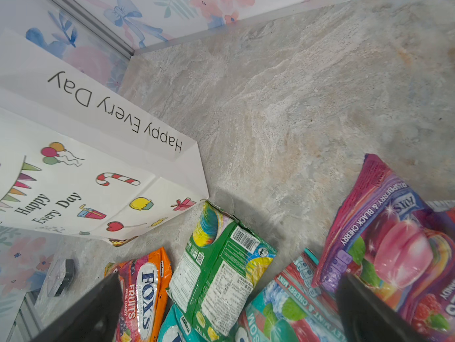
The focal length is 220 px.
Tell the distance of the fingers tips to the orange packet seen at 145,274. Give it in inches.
approx. 12.7 inches
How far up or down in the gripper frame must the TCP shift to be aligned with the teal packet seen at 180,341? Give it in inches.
down by 9.3 inches
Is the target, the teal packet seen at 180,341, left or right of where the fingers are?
left
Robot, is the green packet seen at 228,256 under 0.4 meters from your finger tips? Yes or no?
yes
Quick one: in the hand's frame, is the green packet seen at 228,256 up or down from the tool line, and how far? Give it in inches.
down by 5.3 inches
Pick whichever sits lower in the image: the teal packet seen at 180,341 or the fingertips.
the teal packet seen at 180,341
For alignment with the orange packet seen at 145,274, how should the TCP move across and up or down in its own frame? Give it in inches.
left by 5.3 inches and down by 9.0 inches
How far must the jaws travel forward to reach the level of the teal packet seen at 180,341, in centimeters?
approx. 9.4 centimeters
